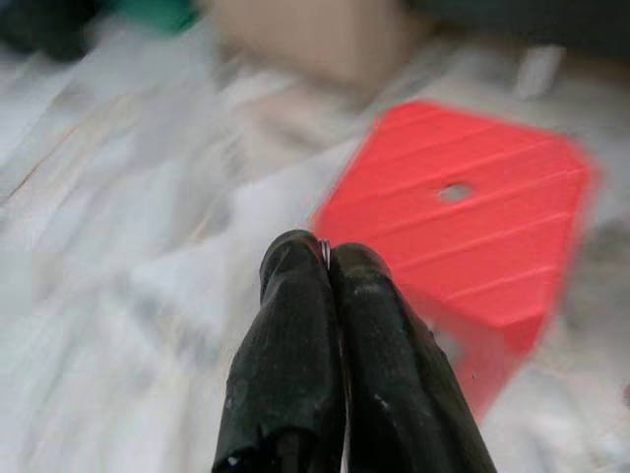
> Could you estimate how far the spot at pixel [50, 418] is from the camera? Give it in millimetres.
855 mm
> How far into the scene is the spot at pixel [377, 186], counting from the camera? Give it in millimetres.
486 mm
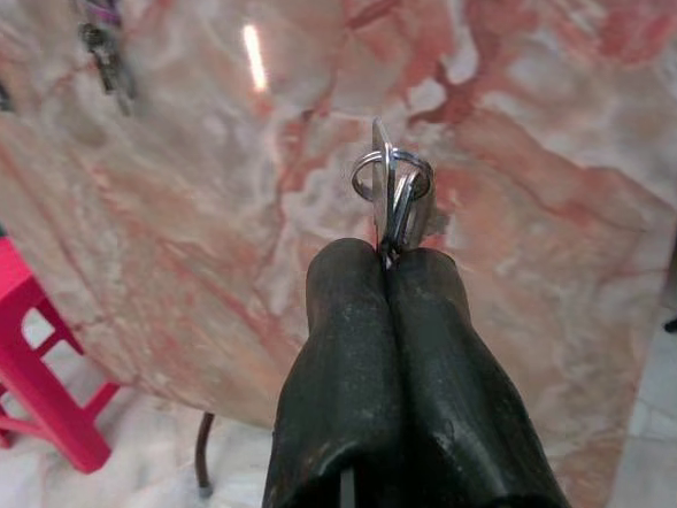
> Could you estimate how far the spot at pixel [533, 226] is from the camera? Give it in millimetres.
355 mm
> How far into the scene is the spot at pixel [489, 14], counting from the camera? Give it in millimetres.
283 mm
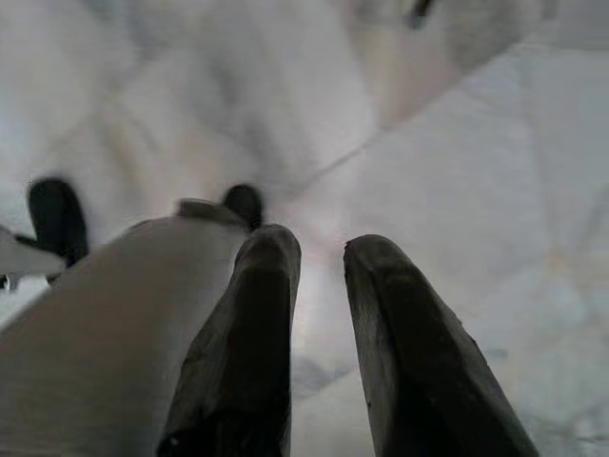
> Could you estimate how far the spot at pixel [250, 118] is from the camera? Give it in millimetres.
604 mm
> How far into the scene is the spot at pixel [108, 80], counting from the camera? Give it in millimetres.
596 mm
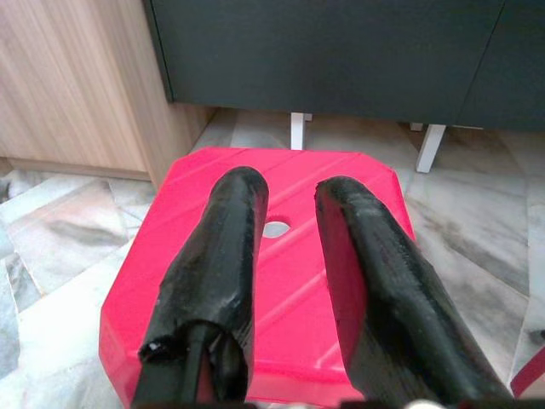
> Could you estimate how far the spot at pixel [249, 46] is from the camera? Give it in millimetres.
852 mm
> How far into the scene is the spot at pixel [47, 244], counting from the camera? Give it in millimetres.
915 mm
